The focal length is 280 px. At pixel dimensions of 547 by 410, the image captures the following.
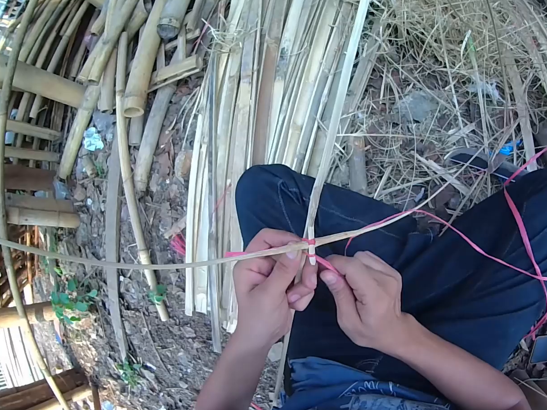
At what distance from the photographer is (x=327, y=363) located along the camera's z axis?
14.53 inches

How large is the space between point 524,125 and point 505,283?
1.323ft

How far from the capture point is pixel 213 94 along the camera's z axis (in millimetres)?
675

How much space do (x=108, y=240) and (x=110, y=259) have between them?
6.9 centimetres

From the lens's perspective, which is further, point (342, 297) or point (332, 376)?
point (332, 376)

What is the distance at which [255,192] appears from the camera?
0.480 meters

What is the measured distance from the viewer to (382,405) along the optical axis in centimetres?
25.2

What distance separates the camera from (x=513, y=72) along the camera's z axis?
1.311 ft

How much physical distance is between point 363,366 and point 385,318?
0.540ft

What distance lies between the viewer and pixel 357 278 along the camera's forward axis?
0.781 feet

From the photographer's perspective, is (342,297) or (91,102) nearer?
(342,297)

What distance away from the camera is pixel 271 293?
24.0cm

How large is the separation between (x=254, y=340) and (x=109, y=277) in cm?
91.5

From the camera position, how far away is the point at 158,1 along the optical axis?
2.261ft

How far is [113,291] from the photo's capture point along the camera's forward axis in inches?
34.37

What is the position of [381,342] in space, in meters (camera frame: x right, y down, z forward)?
(0.107, 0.143, 0.244)

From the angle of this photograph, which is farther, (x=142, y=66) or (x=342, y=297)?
(x=142, y=66)

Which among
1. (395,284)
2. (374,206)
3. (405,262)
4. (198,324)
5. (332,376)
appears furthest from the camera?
(198,324)

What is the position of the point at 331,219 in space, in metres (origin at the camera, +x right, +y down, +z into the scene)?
(0.101, 0.025, 0.473)

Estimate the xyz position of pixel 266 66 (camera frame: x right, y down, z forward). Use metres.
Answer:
(-0.025, -0.324, 0.594)

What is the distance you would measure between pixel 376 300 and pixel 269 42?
0.607 metres

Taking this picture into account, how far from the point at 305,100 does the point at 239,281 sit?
467 mm

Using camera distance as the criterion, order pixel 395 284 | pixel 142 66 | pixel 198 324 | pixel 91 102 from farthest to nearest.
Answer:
pixel 91 102, pixel 198 324, pixel 142 66, pixel 395 284
